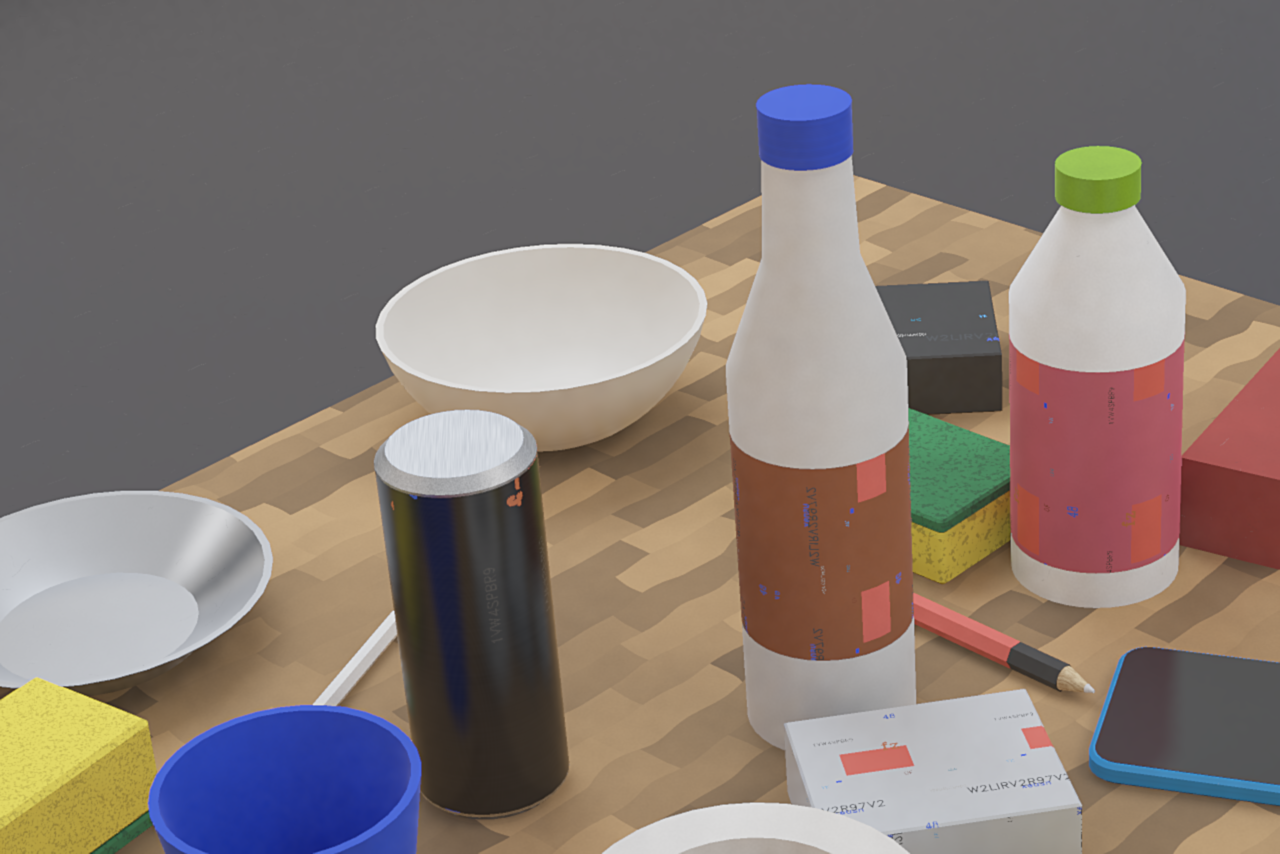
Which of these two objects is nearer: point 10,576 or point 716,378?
point 10,576

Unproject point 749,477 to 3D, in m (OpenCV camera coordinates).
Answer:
(0.036, 0.017, 0.904)

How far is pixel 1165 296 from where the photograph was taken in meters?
0.966

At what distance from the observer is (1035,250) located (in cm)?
98.1

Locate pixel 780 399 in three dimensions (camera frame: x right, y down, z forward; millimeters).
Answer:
(45, -9, 880)

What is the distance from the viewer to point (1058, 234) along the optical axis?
96.8cm

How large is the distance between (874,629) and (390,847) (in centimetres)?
20.1

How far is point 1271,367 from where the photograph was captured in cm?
108.8

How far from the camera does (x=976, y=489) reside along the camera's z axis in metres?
1.039

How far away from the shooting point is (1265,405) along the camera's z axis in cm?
106.1

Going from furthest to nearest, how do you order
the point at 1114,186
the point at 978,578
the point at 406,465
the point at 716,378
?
the point at 716,378 > the point at 978,578 > the point at 1114,186 > the point at 406,465

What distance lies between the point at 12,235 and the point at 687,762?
2.144 meters

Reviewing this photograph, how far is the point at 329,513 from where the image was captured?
43.99 inches

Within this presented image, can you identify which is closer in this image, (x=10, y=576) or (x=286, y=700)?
(x=286, y=700)

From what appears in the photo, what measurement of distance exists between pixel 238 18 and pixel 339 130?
44.4 centimetres

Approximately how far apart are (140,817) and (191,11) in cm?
273.8

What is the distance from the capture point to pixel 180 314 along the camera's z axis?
2742 mm

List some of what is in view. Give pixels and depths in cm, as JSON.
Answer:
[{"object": "can", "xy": [474, 611], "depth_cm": 88.1}, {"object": "bottle", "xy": [818, 441], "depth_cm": 88.3}]
